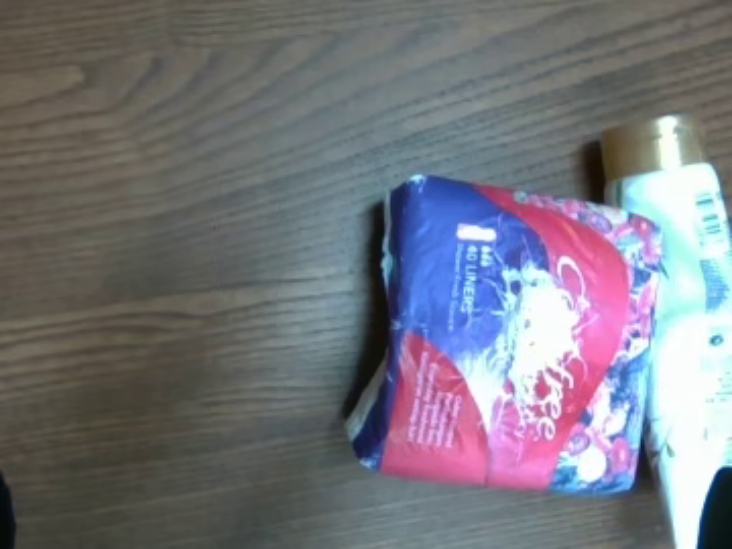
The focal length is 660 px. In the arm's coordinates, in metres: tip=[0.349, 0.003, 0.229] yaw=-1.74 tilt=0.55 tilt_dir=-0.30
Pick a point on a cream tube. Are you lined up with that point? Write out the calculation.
Cream tube: pixel (663, 186)
Spot straight below the gripper: (304, 380)
Gap right in the image ≈ 0.166 m
Gap up in the image ≈ 0.095 m
Image right, in the arm's axes = (cos(yaw), sin(yaw)) = (cos(-1.74), sin(-1.74)) = (-0.168, -0.986)
Image up, in the arm's axes = (-sin(yaw), cos(yaw)) = (0.986, -0.168)
Move = gap right × image right + gap up × image up = 0.166 × (-0.168, -0.986) + 0.095 × (0.986, -0.168) = (0.066, -0.180) m
Target = tip + move = (0.349, 0.003) + (0.066, -0.180) = (0.415, -0.177) m
Distance to move = √(0.066² + (-0.180)²) = 0.192 m
Lined up (within 0.02 m)? 0.192 ≥ 0.02, so no
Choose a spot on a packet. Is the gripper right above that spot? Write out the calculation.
Packet: pixel (501, 401)
Spot straight below the gripper: (304, 380)
Gap right in the image ≈ 0.082 m
Gap up in the image ≈ -0.004 m
Image right, in the arm's axes = (cos(yaw), sin(yaw)) = (cos(-1.74), sin(-1.74)) = (-0.168, -0.986)
Image up, in the arm's axes = (-sin(yaw), cos(yaw)) = (0.986, -0.168)
Move = gap right × image right + gap up × image up = 0.082 × (-0.168, -0.986) + (-0.004) × (0.986, -0.168) = (-0.018, -0.080) m
Target = tip + move = (0.349, 0.003) + (-0.018, -0.080) = (0.331, -0.077) m
Distance to move = √((-0.018)² + (-0.080)²) = 0.082 m
Lined up (within 0.02 m)? 0.082 ≥ 0.02, so no
